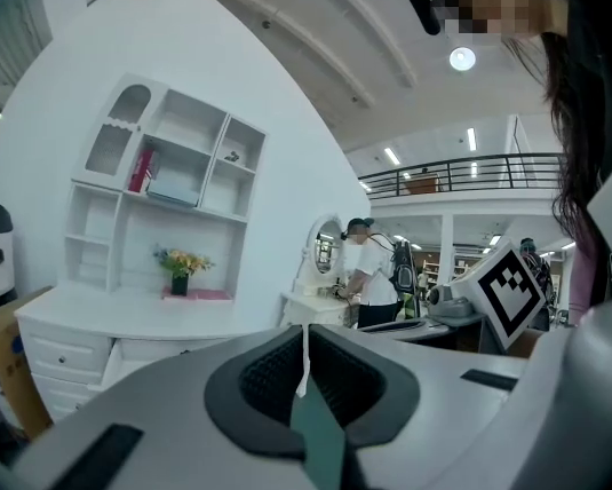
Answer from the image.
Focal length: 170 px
How far away does the point at <249, 199> sit from the point where this was shot? (Unit: meters)
1.01 metres.
the depth at the point at <315, 322>? (Unit: meters)
1.18 metres.
Camera distance of the point at <410, 198>? (Unit: meters)
3.62 metres.
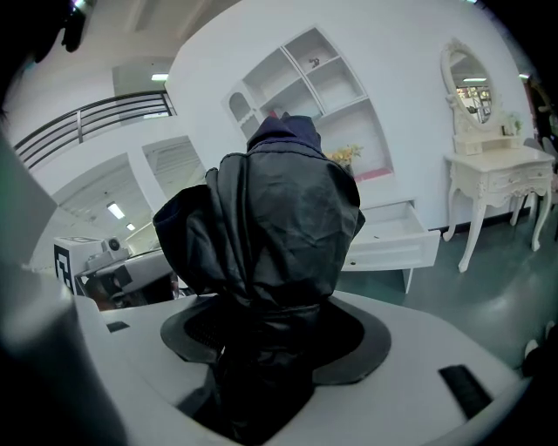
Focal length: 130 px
How far away does the point at <357, 255> sit from the point where this was shot? (Unit: meters)
0.44 metres.
the depth at the point at <284, 210>? (Unit: meters)
0.07 metres.
Camera distance of the point at <255, 106>? (Unit: meters)
0.81 metres.
